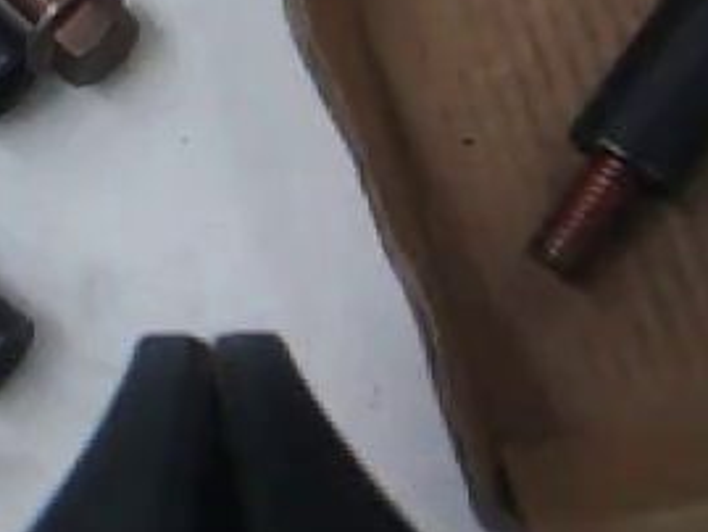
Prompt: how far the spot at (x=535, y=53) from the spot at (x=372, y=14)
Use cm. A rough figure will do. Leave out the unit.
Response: 3

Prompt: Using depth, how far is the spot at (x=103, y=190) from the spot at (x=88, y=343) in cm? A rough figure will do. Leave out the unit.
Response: 3

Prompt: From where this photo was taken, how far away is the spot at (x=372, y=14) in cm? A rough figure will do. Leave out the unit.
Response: 22

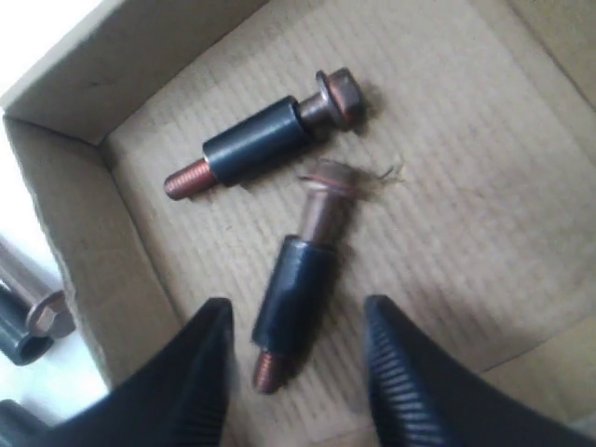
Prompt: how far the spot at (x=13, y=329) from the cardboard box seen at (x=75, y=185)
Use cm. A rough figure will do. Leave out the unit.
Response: 6

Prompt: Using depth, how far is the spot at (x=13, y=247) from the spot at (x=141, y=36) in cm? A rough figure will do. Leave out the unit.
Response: 11

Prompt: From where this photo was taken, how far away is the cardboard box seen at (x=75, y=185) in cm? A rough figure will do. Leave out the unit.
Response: 16

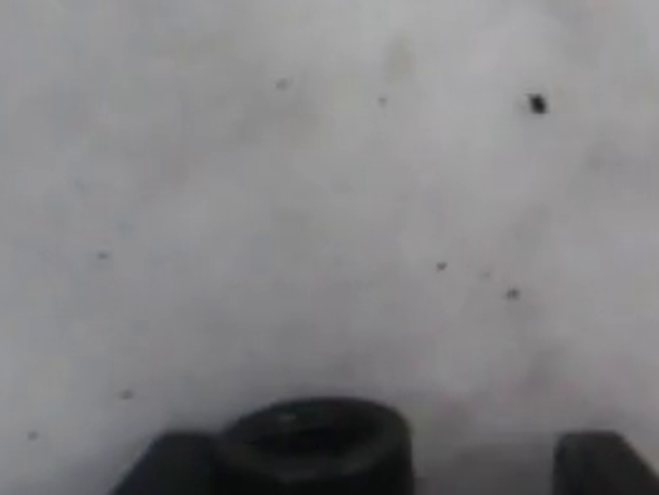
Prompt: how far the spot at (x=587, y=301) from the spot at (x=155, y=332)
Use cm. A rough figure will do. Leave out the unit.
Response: 4

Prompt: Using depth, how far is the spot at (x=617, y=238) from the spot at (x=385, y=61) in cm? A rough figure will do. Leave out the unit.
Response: 3

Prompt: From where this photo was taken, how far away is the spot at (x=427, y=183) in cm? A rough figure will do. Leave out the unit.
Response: 11

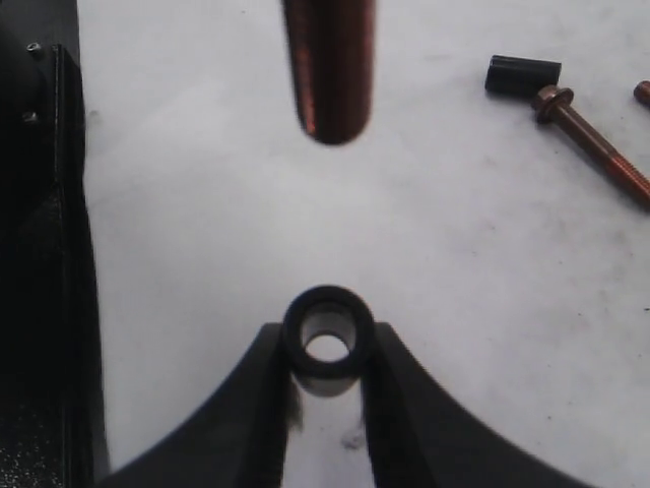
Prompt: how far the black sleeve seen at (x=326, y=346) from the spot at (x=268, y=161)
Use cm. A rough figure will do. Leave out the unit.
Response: 11

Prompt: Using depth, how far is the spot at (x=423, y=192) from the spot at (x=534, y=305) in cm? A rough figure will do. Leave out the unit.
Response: 7

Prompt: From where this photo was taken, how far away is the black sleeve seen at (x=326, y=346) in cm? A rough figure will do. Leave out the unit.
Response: 20

